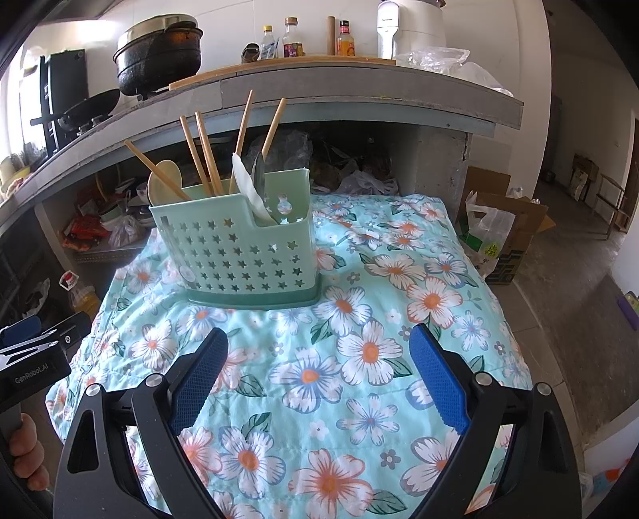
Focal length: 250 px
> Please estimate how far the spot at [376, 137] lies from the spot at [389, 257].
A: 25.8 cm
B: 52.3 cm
B: 52.3 cm
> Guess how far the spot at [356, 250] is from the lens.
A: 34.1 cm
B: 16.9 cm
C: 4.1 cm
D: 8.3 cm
A: 34.1 cm
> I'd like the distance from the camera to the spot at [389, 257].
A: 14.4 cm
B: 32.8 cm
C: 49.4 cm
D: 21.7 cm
B: 32.8 cm
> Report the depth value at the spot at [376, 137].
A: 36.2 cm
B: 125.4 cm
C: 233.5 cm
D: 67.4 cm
D: 67.4 cm
